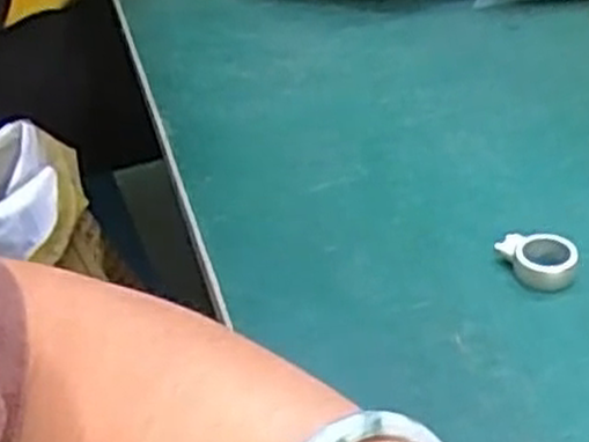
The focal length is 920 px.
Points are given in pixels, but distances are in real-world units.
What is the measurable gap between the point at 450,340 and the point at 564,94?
217 mm

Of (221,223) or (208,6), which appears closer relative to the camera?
(221,223)

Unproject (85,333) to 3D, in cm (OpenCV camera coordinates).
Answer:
(-6.0, 3.3, 28.1)

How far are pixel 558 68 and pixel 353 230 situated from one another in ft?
0.67

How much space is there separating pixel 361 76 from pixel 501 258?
183 mm

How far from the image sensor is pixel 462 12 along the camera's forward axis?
1.938 feet

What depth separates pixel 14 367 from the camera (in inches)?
10.76

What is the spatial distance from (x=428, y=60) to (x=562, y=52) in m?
0.09

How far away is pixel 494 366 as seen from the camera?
1.057 feet

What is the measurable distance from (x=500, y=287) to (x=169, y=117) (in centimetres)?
21.1

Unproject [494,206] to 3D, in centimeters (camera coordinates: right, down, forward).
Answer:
(9.0, -0.7, 40.4)

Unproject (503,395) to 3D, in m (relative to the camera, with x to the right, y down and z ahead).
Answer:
(0.073, 0.061, 0.311)

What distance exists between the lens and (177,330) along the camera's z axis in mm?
279

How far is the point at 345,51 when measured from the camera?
545 millimetres

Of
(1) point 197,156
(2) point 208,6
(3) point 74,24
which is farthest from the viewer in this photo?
(3) point 74,24

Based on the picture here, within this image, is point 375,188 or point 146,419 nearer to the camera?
point 146,419

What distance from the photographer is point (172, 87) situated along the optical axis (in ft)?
1.70

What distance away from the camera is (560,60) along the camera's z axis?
1.758ft

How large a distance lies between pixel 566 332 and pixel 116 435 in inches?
6.71

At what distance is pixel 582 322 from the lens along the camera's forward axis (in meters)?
0.34

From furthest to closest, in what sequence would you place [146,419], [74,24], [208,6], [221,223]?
[74,24] → [208,6] → [221,223] → [146,419]

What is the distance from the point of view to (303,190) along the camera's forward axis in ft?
1.39

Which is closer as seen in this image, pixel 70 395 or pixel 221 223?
pixel 70 395
